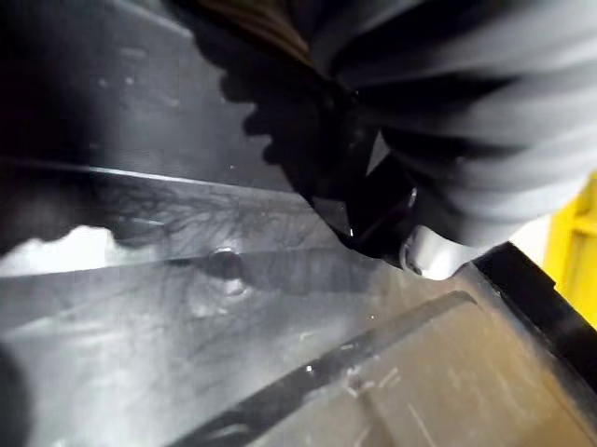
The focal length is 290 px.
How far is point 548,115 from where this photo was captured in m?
0.110

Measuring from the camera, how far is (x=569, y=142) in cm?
11.7

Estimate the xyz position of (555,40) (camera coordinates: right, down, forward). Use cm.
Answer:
(8.3, -6.6, 9.5)

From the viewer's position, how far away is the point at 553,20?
0.091 m

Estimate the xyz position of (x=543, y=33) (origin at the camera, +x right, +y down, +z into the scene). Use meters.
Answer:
(0.078, -0.068, 0.095)

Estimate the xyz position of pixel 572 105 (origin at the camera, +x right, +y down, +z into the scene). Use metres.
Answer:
(0.099, -0.050, 0.107)

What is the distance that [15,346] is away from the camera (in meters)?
0.110

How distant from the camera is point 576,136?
11.5 centimetres

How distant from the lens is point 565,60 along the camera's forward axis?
0.325 ft

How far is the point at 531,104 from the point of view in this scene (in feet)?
0.357

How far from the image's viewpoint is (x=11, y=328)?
0.339 feet

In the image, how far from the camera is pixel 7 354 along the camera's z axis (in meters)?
0.096
